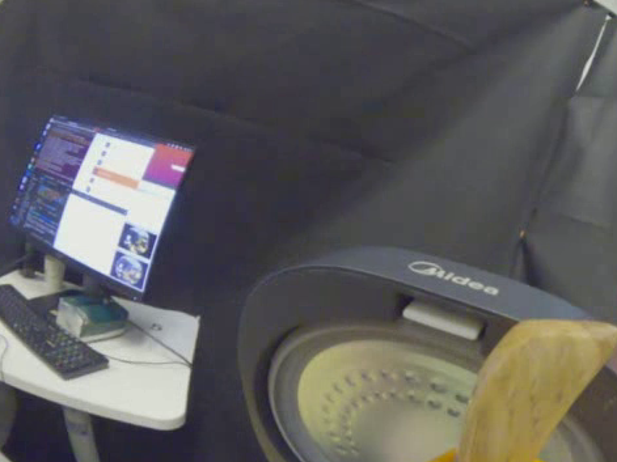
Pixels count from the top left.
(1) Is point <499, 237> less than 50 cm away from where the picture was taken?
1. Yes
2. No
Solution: 2. No
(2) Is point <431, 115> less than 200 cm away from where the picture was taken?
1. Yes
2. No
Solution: 1. Yes
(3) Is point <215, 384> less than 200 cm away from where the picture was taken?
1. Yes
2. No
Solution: 1. Yes
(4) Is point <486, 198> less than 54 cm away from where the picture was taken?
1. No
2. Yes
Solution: 1. No
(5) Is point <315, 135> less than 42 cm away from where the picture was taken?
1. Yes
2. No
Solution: 2. No
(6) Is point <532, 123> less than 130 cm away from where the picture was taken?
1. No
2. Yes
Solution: 2. Yes
